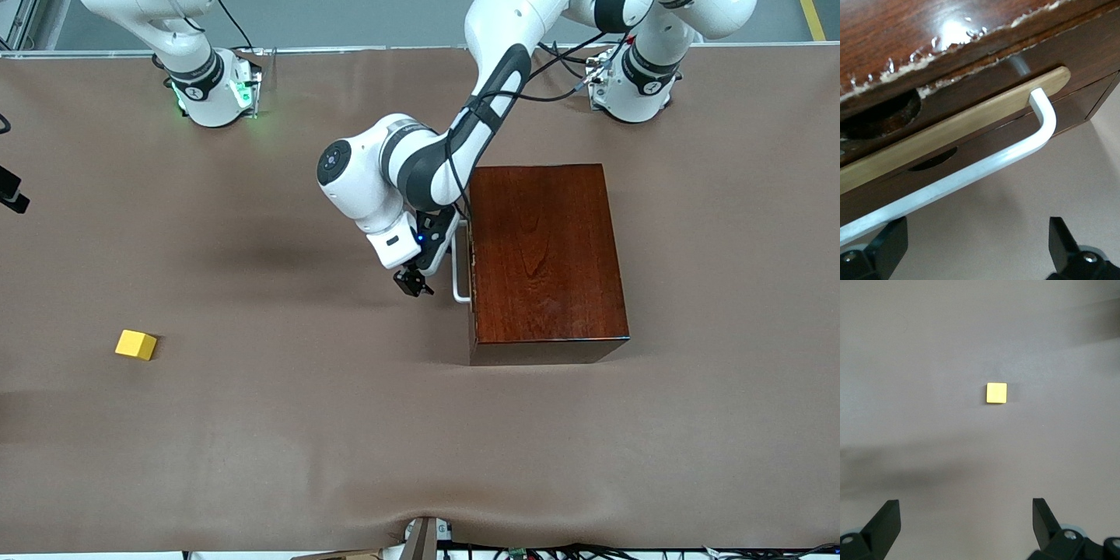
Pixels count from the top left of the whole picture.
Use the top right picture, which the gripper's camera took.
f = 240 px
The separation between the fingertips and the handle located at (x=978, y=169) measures 2.2 inches.
